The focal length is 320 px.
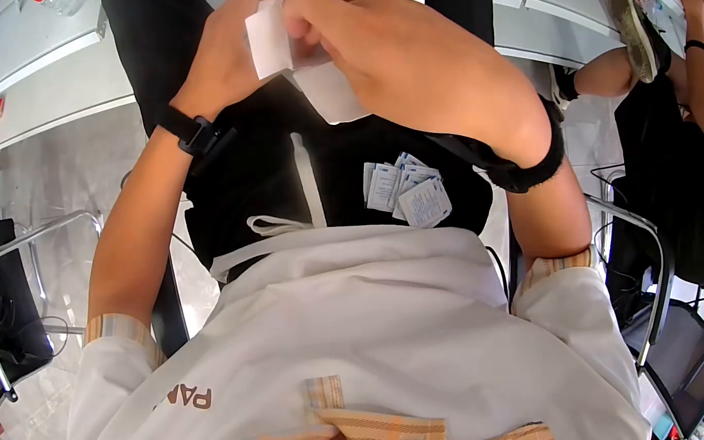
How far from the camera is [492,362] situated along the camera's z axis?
203mm

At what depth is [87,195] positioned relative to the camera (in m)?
0.869

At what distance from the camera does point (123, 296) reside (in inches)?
9.79

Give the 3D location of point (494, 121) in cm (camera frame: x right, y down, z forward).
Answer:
(7.5, -4.9, 14.5)

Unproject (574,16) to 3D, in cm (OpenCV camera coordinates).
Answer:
(63.1, -51.4, 54.6)

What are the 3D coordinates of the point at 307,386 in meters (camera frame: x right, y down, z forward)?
(-0.028, 0.119, 0.200)

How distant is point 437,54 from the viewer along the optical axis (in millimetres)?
134

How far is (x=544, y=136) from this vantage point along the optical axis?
15.3cm

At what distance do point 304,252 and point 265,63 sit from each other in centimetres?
17.9

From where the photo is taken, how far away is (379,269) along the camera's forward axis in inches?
12.14

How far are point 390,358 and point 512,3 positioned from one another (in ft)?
2.493

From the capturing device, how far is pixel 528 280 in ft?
0.936

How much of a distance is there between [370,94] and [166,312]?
13.09 inches

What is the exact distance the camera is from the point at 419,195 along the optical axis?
33.4 cm

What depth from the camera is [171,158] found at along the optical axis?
0.794ft
